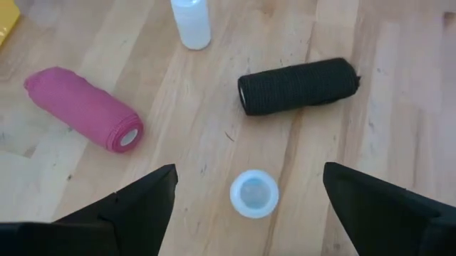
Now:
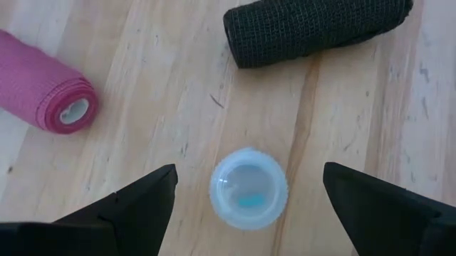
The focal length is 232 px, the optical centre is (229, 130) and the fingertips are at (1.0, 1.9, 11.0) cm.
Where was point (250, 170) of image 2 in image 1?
[255, 183]
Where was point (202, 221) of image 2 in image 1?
[214, 223]
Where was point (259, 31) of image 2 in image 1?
[262, 91]
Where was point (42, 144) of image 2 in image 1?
[96, 159]
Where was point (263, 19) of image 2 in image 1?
[265, 84]
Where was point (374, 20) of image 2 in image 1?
[336, 92]
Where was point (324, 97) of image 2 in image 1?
[305, 138]
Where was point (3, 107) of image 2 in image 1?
[77, 130]
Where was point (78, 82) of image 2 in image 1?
[134, 117]
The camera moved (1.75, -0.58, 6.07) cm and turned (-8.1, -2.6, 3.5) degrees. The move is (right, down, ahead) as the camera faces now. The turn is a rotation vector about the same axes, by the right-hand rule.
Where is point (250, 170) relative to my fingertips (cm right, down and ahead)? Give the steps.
Same point in image 1: (255, 183)
Lens distortion: small
Corrected for the turn = (255, 183) rotated by (8.1, 2.6, -3.5) degrees = (267, 148)
Parallax in y = 148 − 170 = -22 px
Pixels from centre = 148 − 130 = 18 px
Depth = (focal length × move down − pixels from centre × move ahead) ÷ parallax = (232 × (-0.58) − 18 × 6.07) ÷ (-22) = (-134.56 − 109.26) ÷ (-22) = -243.82 ÷ (-22) = 11.1 cm
Right of the camera = (x − centre x) × depth ÷ focal length = (250 − 229) × 11.1 ÷ 232 = 1.0 cm
Down from the camera = (y − centre y) × depth ÷ focal length = (170 − 130) × 11.1 ÷ 232 = 1.9 cm
From the fingertips = (right, down, depth) − fingertips = (1.0, 1.9, 11.1) − (1.0, 1.9, 11.0) = (0.0, 0.0, 0.1) cm
If I closed now, would that point be between the fingertips? yes
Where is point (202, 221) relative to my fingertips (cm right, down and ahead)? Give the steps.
Same point in image 1: (214, 223)
Lens distortion: small
Corrected for the turn = (214, 223) rotated by (8.1, 2.6, -3.5) degrees = (229, 187)
Parallax in y = 187 − 221 = -34 px
Pixels from centre = 187 − 130 = 57 px
Depth = (focal length × move down − pixels from centre × move ahead) ÷ parallax = (232 × (-0.58) − 57 × 6.07) ÷ (-34) = (-134.56 − 345.99) ÷ (-34) = -480.55 ÷ (-34) = 14.1 cm
Right of the camera = (x − centre x) × depth ÷ focal length = (202 − 229) × 14.1 ÷ 232 = -1.6 cm
Down from the camera = (y − centre y) × depth ÷ focal length = (221 − 130) × 14.1 ÷ 232 = 5.5 cm
From the fingertips = (right, down, depth) − fingertips = (-1.6, 5.5, 14.1) − (1.0, 1.9, 11.0) = (-2.6, 3.6, 3.1) cm
If I closed now, would that point be between the fingertips? no
